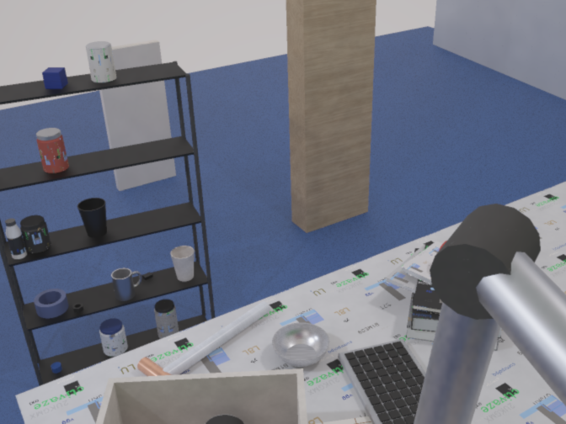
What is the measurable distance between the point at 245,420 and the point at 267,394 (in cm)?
6.7

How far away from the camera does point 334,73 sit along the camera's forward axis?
2.884 meters

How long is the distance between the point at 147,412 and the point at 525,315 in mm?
740

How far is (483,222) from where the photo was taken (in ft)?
1.655

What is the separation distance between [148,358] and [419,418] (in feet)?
2.251

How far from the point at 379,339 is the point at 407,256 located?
0.301 m

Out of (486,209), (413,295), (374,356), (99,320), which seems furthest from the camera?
(99,320)

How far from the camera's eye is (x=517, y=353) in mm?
1194

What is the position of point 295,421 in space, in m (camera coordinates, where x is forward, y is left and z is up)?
(1.052, -0.020, -0.341)

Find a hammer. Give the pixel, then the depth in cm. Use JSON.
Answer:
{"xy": [205, 346], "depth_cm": 120.6}

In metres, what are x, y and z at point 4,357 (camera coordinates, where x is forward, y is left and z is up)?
(2.487, 1.056, -0.555)

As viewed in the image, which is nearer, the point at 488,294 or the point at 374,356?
the point at 488,294

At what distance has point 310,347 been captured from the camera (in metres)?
1.222

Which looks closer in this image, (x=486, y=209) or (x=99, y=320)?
(x=486, y=209)

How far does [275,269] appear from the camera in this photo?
2.940 metres

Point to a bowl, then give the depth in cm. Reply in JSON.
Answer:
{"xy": [301, 344], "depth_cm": 123.1}

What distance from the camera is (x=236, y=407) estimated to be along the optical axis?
103.1cm

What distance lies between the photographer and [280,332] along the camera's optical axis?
1.221 m

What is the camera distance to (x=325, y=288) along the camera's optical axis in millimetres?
1388
